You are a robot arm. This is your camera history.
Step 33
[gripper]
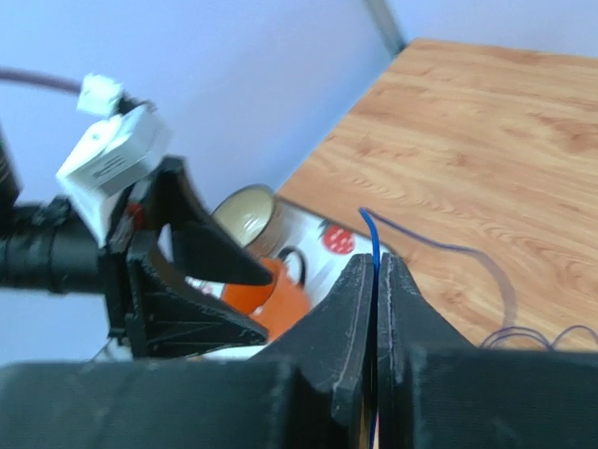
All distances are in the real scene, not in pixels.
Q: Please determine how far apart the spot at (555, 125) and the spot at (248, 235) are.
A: 46.6 cm.
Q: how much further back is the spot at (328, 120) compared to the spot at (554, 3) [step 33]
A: 31.7 cm.
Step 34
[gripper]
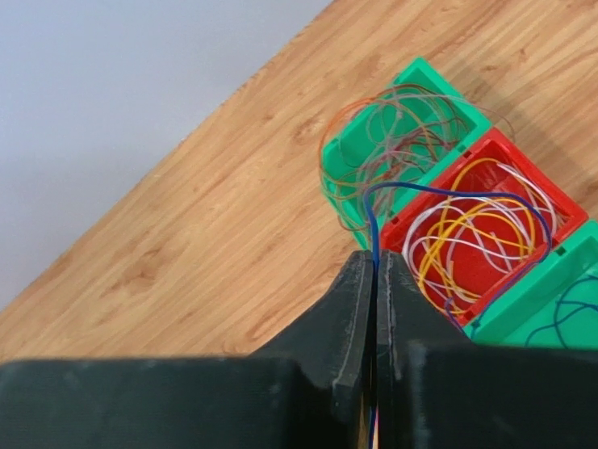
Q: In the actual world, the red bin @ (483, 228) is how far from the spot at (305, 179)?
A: 25.9 cm.
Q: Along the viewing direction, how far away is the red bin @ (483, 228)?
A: 46.7 cm.
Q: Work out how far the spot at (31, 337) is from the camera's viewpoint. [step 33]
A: 84.9 cm.
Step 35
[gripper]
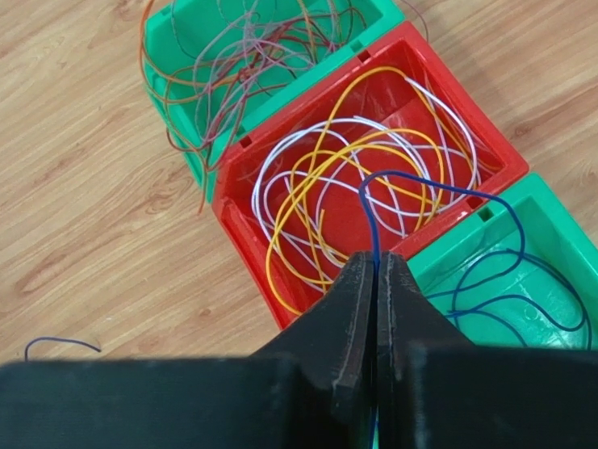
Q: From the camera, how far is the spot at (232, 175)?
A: 34.0 cm.
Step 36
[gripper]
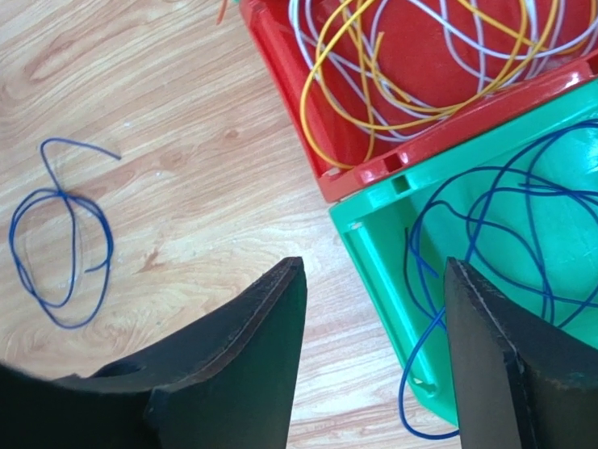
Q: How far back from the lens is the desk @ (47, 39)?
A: 38.8 cm.
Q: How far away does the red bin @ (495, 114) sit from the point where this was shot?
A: 19.6 cm.
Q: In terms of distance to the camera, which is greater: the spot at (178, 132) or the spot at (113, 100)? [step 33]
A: The spot at (178, 132).
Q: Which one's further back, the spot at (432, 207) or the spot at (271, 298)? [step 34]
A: The spot at (271, 298).
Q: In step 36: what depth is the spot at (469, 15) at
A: 23.8 cm.
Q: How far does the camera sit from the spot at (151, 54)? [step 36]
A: 35.4 cm.
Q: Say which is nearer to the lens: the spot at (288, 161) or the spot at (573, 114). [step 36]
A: The spot at (573, 114).
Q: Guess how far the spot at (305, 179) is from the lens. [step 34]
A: 66.1 cm.
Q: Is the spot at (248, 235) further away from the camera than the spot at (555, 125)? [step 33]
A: Yes.
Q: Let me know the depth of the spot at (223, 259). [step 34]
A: 70.4 cm.
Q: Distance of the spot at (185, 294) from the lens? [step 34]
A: 72.7 cm.
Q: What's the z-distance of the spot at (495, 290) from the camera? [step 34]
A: 40.7 cm.
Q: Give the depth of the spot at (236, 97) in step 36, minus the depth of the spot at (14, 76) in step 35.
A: -18.6 cm.
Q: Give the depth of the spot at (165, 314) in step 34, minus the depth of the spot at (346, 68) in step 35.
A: 42.5 cm.
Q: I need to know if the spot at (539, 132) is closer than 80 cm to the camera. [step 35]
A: Yes.
